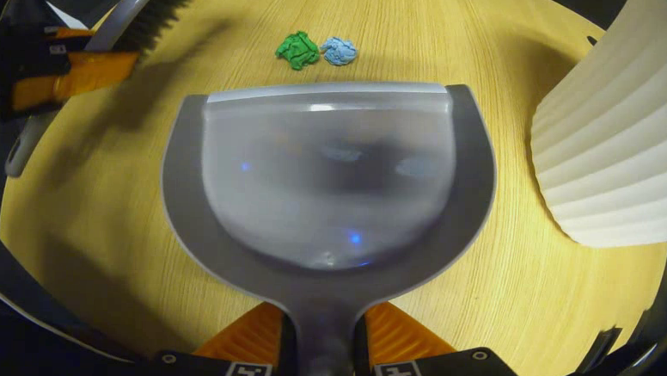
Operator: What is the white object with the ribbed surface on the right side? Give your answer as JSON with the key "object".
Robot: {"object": "container"}
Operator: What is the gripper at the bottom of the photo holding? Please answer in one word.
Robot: Dustpan
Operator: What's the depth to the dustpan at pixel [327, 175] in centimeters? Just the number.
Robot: 16.9
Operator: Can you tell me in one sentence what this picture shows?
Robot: A gripper holds a grey dustpan over a light wooden table with two crumpled balls, one green and one light blue, while a brush is held at the upper left and a white ribbed container stands on the right.
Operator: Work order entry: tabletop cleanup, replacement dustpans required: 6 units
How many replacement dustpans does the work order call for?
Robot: 6 units
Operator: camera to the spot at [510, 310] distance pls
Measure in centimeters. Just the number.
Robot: 16.7
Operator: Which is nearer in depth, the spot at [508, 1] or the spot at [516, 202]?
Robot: spot at [516, 202]
